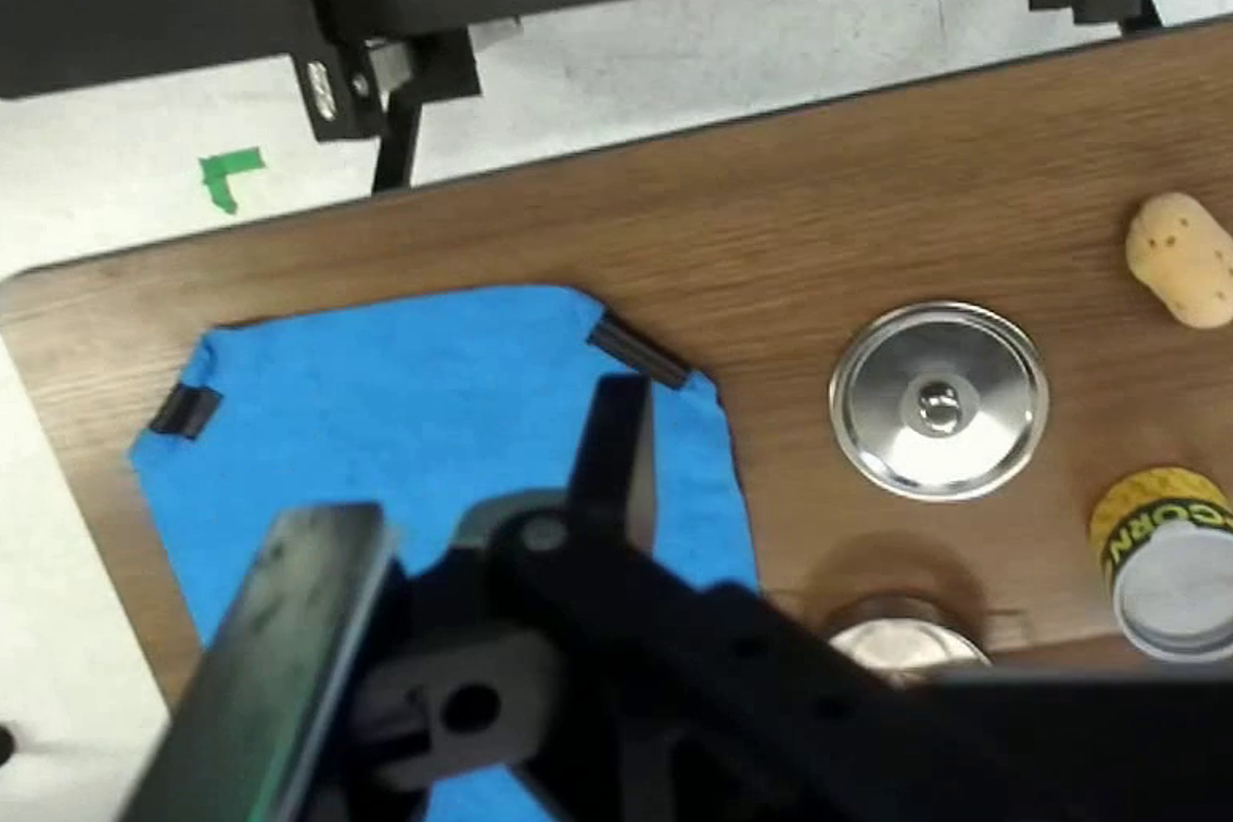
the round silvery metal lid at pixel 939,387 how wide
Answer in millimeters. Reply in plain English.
The round silvery metal lid at pixel 939,387 measures 98 mm across.
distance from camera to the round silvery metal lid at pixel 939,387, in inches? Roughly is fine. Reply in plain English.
The distance between the lens and the round silvery metal lid at pixel 939,387 is 21 in.
